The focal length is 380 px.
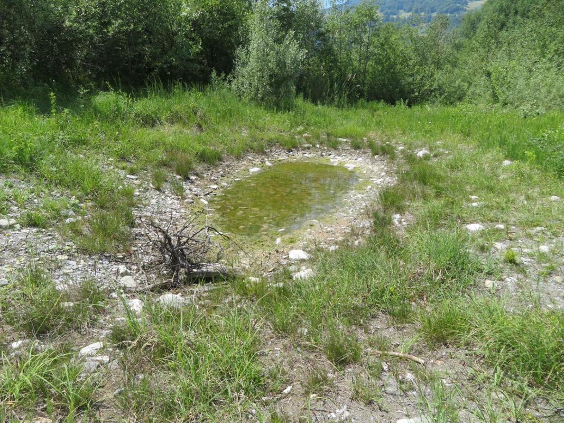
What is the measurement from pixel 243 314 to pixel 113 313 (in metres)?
1.08

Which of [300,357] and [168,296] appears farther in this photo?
[168,296]

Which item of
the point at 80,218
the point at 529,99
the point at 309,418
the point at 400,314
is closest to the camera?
the point at 309,418

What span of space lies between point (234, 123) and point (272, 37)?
3.29 meters

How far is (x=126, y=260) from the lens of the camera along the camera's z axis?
4.05m

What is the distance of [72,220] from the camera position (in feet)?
14.6

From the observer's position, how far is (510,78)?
14.3 metres

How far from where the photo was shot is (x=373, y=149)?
8.59 metres

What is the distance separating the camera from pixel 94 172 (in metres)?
5.39

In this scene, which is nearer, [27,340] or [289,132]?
[27,340]

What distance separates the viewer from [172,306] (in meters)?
3.02

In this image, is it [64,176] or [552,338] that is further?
[64,176]

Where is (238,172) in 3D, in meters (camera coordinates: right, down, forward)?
(-0.86, -0.77, 7.57)

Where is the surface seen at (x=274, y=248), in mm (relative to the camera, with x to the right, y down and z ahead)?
(-89, 456, 4684)

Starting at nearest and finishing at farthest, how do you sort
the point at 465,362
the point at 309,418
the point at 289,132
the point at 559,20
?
1. the point at 309,418
2. the point at 465,362
3. the point at 289,132
4. the point at 559,20

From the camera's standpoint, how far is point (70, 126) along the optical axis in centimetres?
650

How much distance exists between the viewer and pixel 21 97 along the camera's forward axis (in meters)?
7.52

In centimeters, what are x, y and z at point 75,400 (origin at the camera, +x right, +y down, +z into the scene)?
(-119, 109, 221)

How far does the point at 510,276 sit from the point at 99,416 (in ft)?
11.0

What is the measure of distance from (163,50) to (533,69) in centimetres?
1438

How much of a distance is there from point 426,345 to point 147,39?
1046cm

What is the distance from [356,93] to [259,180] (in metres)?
9.30

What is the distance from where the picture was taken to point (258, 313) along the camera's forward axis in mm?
3119
